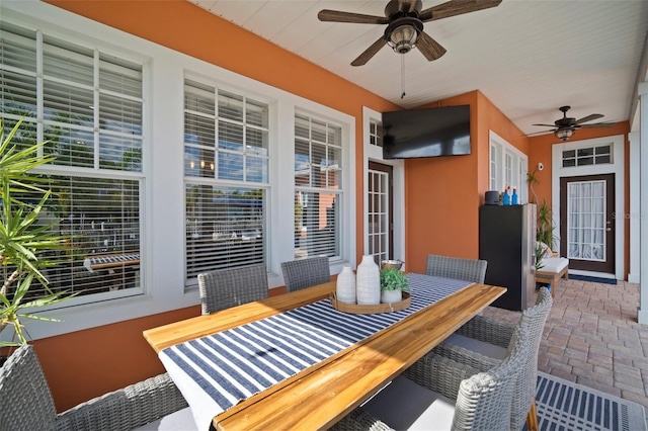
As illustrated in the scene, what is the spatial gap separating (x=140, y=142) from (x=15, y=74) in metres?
0.72

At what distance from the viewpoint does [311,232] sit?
3.46 m

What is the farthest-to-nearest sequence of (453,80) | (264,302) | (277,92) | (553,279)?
(553,279) > (453,80) > (277,92) > (264,302)

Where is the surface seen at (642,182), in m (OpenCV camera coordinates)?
(3.75, -0.39, 3.44)

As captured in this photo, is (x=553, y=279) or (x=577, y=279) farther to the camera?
(x=577, y=279)

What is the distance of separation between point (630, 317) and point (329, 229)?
390 cm

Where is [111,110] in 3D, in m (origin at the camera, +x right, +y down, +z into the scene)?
(-1.54, -0.76, 2.11)

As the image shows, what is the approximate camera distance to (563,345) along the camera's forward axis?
116 inches

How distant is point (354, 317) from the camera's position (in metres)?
1.61

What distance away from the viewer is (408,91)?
4074 mm

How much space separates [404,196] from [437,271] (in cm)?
214

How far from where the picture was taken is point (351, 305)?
1674mm

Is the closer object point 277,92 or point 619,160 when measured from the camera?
point 277,92

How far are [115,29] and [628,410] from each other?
4370mm

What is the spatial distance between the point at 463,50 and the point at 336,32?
4.47ft

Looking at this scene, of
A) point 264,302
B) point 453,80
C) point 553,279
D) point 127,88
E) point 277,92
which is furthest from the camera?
point 553,279

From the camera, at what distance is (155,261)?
7.10ft

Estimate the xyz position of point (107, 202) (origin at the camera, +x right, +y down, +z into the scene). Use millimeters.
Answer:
(-1551, -91, 2094)

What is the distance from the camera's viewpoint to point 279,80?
9.80ft

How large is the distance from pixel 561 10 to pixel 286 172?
281 cm

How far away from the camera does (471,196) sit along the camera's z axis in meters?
4.09

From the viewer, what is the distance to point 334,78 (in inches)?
141

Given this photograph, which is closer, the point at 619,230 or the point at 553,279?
the point at 553,279
